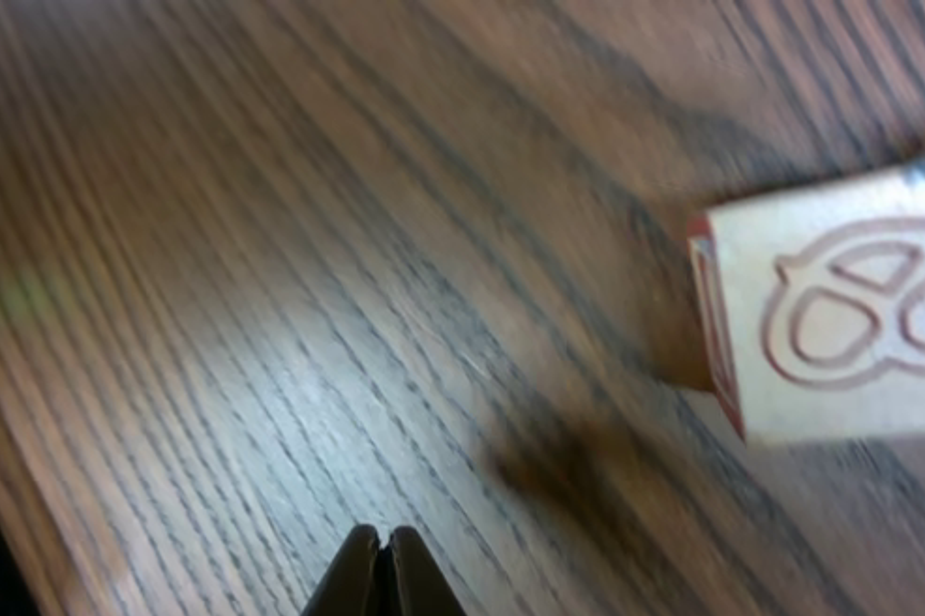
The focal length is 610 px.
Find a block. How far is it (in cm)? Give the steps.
Location: (839, 265)
Endpoints: (836, 183), (856, 435)
Size in pixels = √((856 - 836)² + (435 - 183)²) = 253 px
True size ≈ 2.8 cm
Depth = focal length × true size / size in pixels = 610 × 2.8 / 253 = 6.8 cm
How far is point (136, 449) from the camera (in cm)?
14.8
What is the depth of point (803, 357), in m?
0.069
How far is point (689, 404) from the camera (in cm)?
10.2
